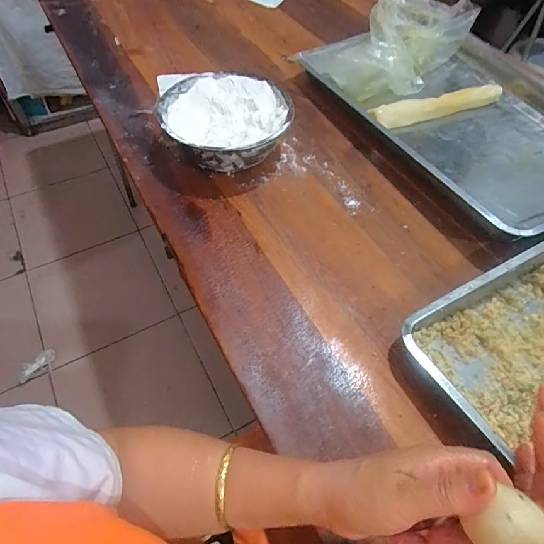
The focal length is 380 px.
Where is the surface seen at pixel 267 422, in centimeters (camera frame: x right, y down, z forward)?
(-0.6, 16.8, 42.5)

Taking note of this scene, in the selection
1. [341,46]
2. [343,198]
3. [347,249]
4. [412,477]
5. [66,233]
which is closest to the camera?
[412,477]

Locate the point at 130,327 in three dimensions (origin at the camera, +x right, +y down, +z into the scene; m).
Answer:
(-0.455, 0.178, 1.197)

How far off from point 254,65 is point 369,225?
559mm

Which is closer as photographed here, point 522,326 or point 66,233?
point 522,326

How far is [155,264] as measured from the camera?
1369 mm

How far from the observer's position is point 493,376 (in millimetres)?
464

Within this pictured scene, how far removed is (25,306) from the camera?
1235mm

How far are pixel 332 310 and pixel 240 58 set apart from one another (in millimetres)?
711

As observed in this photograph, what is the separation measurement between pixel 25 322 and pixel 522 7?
216.7 centimetres

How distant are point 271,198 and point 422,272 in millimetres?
261

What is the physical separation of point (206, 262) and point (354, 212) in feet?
0.827

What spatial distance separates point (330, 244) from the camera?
0.578 m

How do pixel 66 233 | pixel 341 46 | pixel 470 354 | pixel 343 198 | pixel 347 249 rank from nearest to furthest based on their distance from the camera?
pixel 470 354 < pixel 347 249 < pixel 343 198 < pixel 341 46 < pixel 66 233

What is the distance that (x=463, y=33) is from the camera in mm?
801

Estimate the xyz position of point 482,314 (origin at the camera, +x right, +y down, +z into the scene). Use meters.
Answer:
(0.277, 0.056, 0.509)

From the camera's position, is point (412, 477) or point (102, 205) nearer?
point (412, 477)

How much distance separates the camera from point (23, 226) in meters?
1.394

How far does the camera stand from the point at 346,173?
668 mm

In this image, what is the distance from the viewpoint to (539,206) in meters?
0.630

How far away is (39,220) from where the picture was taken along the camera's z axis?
4.679ft

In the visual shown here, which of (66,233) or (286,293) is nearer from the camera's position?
(286,293)

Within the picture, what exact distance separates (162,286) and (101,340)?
0.873 feet
